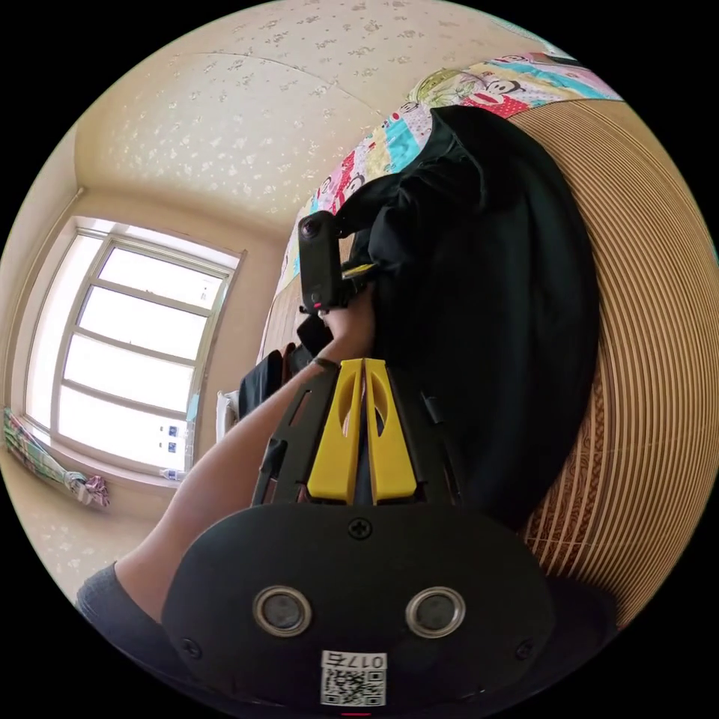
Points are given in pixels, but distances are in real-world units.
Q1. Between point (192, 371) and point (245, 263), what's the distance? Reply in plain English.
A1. In the real scene, point (192, 371) and point (245, 263) are separated by 1.00 m, point to point.

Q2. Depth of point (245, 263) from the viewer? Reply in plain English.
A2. Relative to the camera, point (245, 263) sits at a depth of 1.49 m.

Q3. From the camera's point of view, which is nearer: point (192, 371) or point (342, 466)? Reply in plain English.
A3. Weighing point (192, 371) against point (342, 466) for camera distance, the nearer is point (342, 466).

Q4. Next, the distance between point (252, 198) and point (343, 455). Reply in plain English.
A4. Point (343, 455) lies at a distance from point (252, 198) of about 1.93 m.

